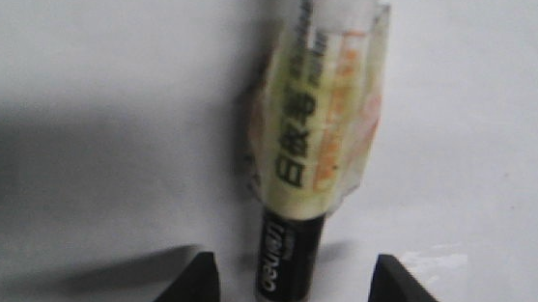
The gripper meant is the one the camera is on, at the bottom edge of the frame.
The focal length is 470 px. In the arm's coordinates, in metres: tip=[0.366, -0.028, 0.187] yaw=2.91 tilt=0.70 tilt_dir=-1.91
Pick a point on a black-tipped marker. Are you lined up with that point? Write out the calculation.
Black-tipped marker: at (289, 267)
Where the gripper would land if lowered straight down: (296, 287)
Error right in the image ≈ -0.002 m
Error up in the image ≈ 0.004 m
Image right, in the arm's axes = (cos(yaw), sin(yaw)) = (cos(2.91), sin(2.91)) = (-0.973, 0.230)
Image up, in the arm's axes = (-sin(yaw), cos(yaw)) = (-0.230, -0.973)
Move = error right · image right + error up · image up = -0.002 · (-0.973, 0.230) + 0.004 · (-0.230, -0.973) = (0.001, -0.004) m
Goal = tip + move = (0.366, -0.028) + (0.001, -0.004) = (0.367, -0.032) m
Distance to move = √(0.001² + (-0.004)²) = 0.004 m
Lined up (within 0.02 m)? 0.004 < 0.02, so yes
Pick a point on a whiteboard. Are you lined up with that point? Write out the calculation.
Whiteboard: at (491, 113)
Where the gripper would land if lowered straight down: (296, 287)
Error right in the image ≈ 0.047 m
Error up in the image ≈ 0.043 m
Image right, in the arm's axes = (cos(yaw), sin(yaw)) = (cos(2.91), sin(2.91)) = (-0.973, 0.230)
Image up, in the arm's axes = (-sin(yaw), cos(yaw)) = (-0.230, -0.973)
Move = error right · image right + error up · image up = 0.047 · (-0.973, 0.230) + 0.043 · (-0.230, -0.973) = (-0.056, -0.031) m
Goal = tip + move = (0.366, -0.028) + (-0.056, -0.031) = (0.310, -0.059) m
Distance to move = √((-0.056)² + (-0.031)²) = 0.064 m
Lined up (within 0.02 m)? 0.064 ≥ 0.02, so no
